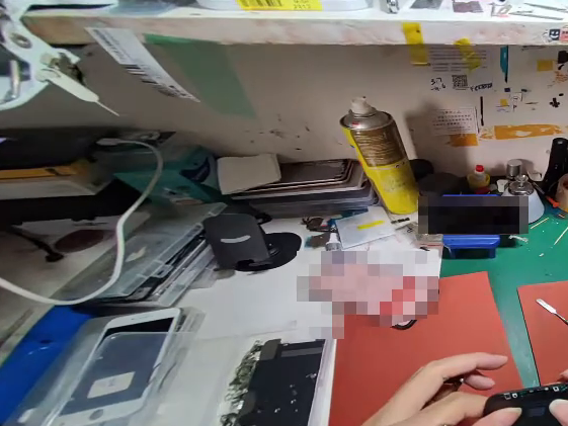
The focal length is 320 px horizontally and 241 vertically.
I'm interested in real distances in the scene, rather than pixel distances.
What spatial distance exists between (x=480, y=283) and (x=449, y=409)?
25.4cm

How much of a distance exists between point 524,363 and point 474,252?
20.0 centimetres

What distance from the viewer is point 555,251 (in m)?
0.360

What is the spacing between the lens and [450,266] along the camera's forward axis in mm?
428

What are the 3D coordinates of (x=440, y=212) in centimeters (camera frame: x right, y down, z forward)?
(23.5, -0.9, 59.0)

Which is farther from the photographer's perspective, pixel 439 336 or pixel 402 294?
pixel 402 294

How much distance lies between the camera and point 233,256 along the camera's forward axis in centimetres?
54.6

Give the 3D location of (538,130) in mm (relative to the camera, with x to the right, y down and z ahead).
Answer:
(346, -192, 435)

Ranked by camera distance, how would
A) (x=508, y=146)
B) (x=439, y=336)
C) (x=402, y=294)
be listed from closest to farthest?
1. (x=439, y=336)
2. (x=402, y=294)
3. (x=508, y=146)

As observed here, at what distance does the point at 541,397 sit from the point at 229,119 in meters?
0.615

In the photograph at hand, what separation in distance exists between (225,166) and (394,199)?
0.342 metres

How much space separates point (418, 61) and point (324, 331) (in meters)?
0.402

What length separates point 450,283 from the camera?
408mm

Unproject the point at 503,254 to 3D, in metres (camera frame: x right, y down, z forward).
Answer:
(0.258, 0.074, 0.399)

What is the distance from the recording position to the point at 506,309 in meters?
0.335

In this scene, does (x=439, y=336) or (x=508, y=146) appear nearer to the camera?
(x=439, y=336)

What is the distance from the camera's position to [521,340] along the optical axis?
295 millimetres

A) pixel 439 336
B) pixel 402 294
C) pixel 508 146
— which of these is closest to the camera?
pixel 439 336

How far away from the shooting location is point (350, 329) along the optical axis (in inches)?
17.13

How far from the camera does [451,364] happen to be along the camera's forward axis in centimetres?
19.8

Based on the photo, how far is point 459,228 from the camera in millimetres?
572

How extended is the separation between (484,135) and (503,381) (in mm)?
464
